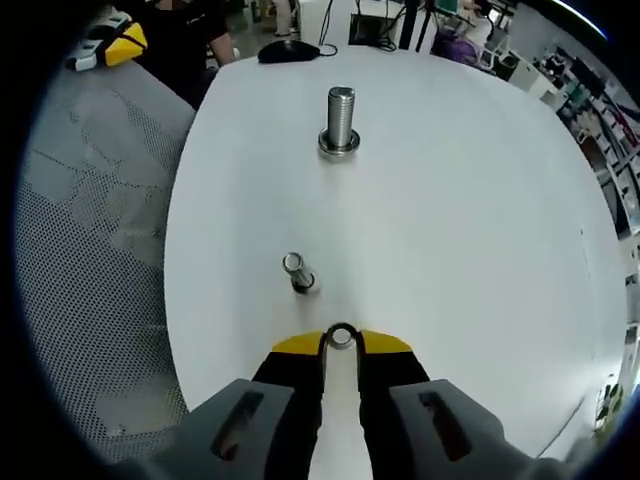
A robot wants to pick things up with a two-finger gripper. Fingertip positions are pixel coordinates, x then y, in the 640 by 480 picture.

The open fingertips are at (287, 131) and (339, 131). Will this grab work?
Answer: No

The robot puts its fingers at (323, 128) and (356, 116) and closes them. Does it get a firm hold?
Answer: Yes

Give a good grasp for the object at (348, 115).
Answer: [[314, 122], [366, 125]]

